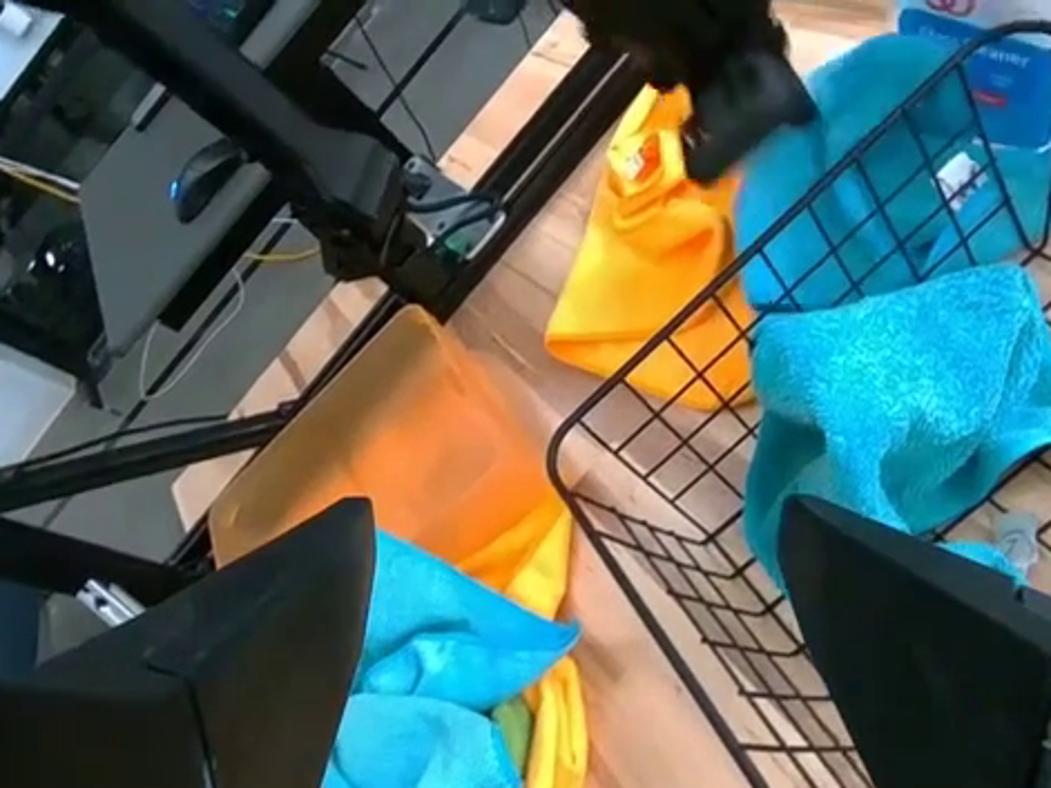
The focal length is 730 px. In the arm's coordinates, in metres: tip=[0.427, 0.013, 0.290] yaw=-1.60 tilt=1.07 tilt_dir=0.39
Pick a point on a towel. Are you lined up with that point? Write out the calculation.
Towel: pixel (840, 112)
Going straight down, the gripper lands at: (953, 747)
Error right in the image ≈ 0.048 m (measured in the arm's xy plane; from this camera angle, the point appears left of the landing spot)
Error up in the image ≈ 0.289 m
Image right, in the arm's axes = (cos(yaw), sin(yaw)) = (cos(-1.60), sin(-1.60)) = (-0.029, -1.000)
Image up, in the arm's axes = (-sin(yaw), cos(yaw)) = (1.000, -0.029)
Move = error right × image right + error up × image up = 0.048 × (-0.029, -1.000) + 0.289 × (1.000, -0.029) = (0.288, -0.056) m
Goal = tip + move = (0.427, 0.013) + (0.288, -0.056) = (0.715, -0.043) m
Distance to move = √(0.288² + (-0.056)²) = 0.293 m
Lined up (within 0.02 m)? 0.293 ≥ 0.02, so no
